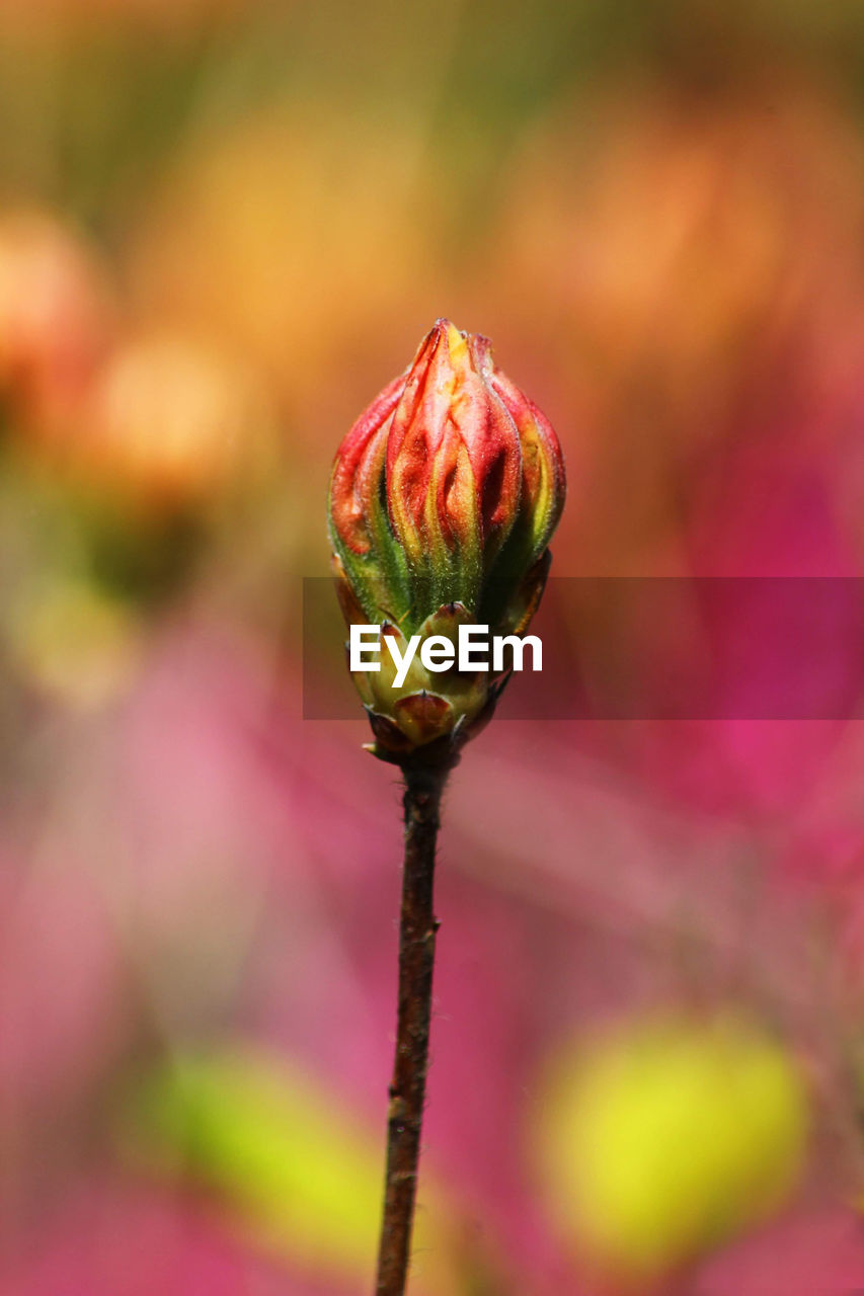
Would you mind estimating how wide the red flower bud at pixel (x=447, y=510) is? Approx. 1.3 cm.
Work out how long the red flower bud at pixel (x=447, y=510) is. Approx. 2.4 cm.
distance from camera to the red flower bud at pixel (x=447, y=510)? Approx. 10.5 cm.
